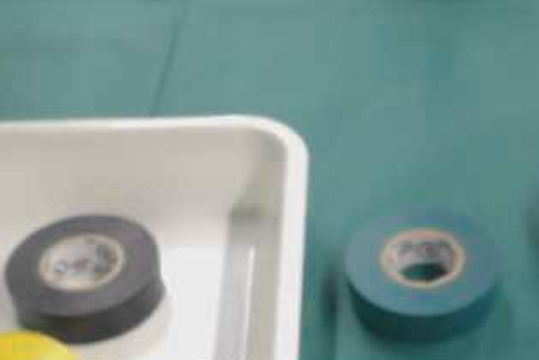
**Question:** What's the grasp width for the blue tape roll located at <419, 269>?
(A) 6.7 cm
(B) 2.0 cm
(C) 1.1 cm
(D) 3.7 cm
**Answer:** (A) 6.7 cm

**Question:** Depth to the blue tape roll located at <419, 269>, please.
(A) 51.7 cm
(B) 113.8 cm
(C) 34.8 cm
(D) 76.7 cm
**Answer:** (A) 51.7 cm

